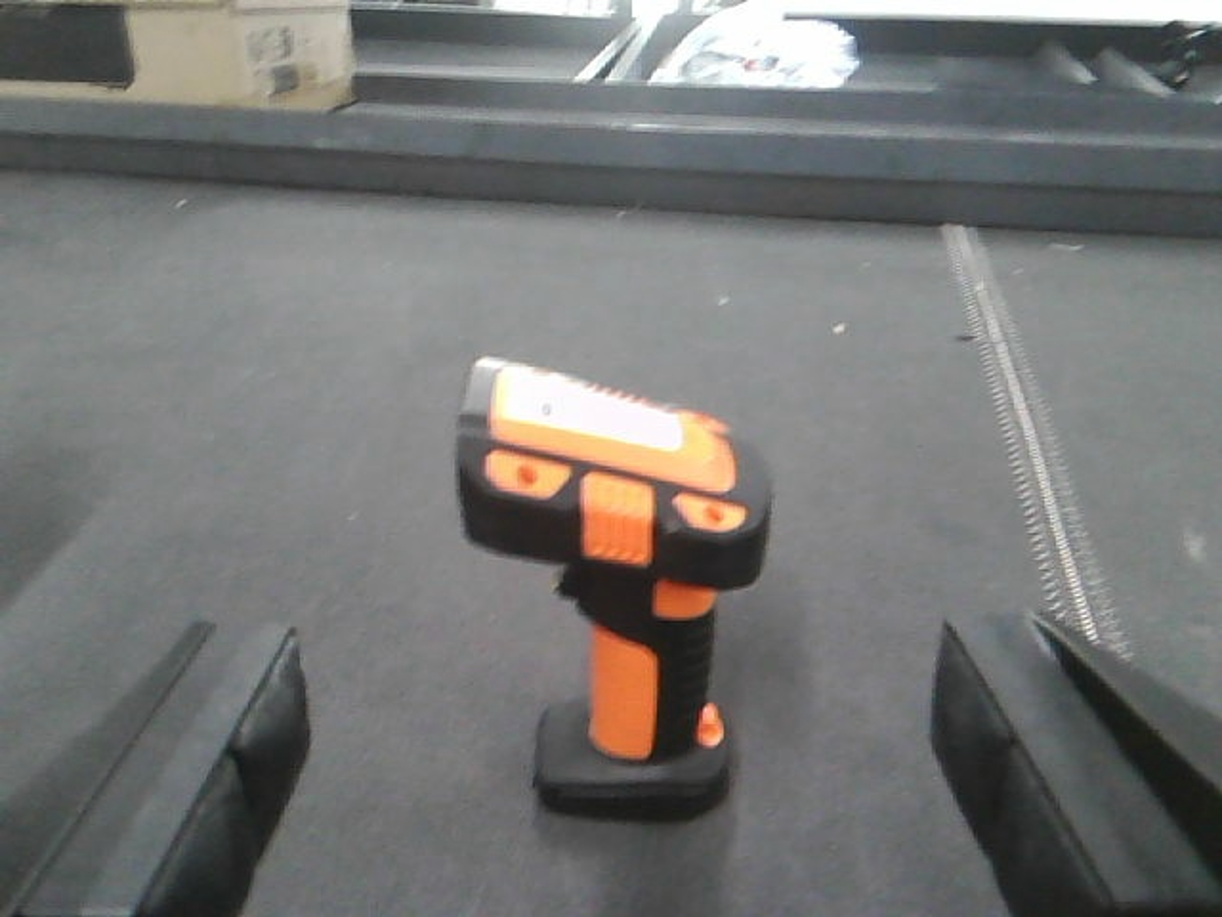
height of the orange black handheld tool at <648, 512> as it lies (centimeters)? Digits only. 18.5
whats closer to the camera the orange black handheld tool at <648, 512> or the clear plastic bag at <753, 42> orange black handheld tool
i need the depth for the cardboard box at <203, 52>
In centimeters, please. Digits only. 94.0
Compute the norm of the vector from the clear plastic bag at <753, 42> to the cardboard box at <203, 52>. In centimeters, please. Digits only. 90.5
